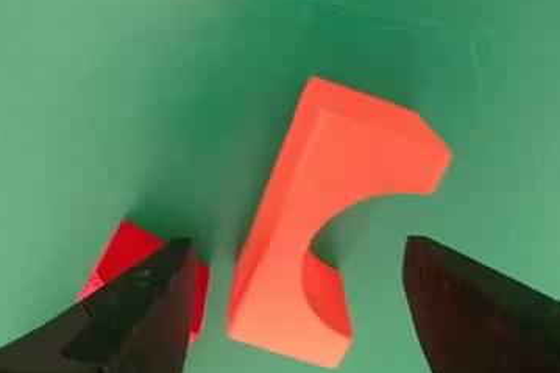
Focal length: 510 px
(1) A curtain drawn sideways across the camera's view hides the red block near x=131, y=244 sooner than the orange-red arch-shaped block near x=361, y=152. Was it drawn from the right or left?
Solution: Left
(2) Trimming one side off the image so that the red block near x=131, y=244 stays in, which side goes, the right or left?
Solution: Right
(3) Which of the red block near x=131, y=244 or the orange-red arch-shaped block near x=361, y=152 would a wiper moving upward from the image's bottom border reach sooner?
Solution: The red block
